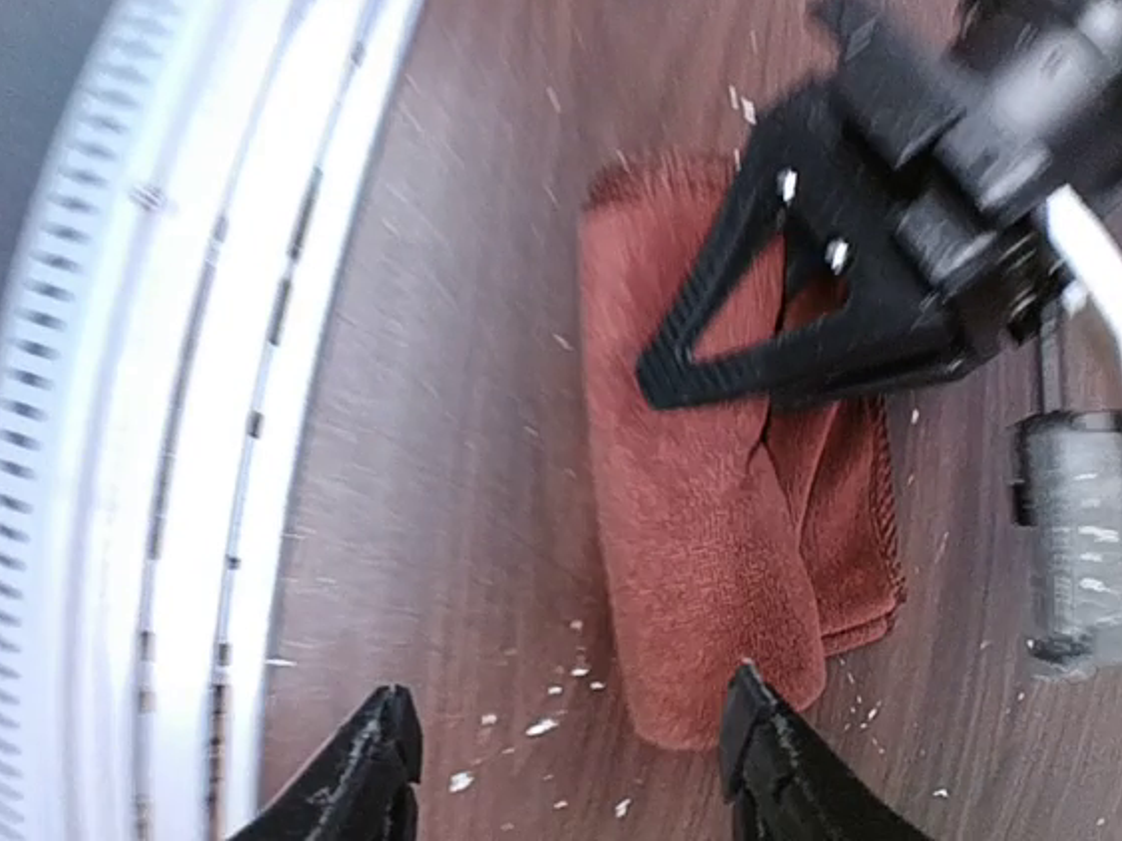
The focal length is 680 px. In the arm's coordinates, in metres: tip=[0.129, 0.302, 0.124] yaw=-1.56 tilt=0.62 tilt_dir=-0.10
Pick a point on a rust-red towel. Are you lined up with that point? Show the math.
Rust-red towel: at (748, 551)
Going straight down, the gripper lands at: (544, 610)
Error right in the picture ≈ 0.048 m
Error up in the picture ≈ 0.019 m
Picture right, in the arm's axes = (cos(yaw), sin(yaw)) = (cos(-1.56), sin(-1.56)) = (0.011, -1.000)
Picture up, in the arm's axes = (-sin(yaw), cos(yaw)) = (1.000, 0.011)
Move = error right × picture right + error up × picture up = 0.048 × (0.011, -1.000) + 0.019 × (1.000, 0.011) = (0.020, -0.048) m
Goal = tip + move = (0.129, 0.302) + (0.020, -0.048) = (0.149, 0.254) m
Distance to move = √(0.020² + (-0.048)²) = 0.052 m
Lined up (within 0.02 m)? 0.052 ≥ 0.02, so no
